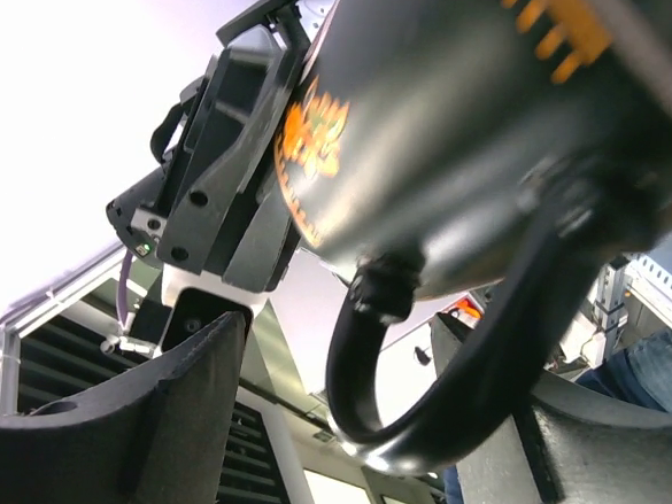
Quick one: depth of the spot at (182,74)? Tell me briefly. 63.6 cm from the camera.
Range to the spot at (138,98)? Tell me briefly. Around 63.1 cm.
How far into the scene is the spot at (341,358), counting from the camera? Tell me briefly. About 11.5 cm.
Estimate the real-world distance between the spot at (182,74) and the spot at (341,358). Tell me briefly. Approximately 63.0 cm.
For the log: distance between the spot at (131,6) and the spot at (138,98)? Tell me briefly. The distance is about 11.9 cm.
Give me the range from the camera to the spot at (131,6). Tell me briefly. Roughly 55.3 cm from the viewpoint.
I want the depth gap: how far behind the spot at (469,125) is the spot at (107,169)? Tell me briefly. 60.6 cm farther.
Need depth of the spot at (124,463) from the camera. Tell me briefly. I'd say 6.7 cm.
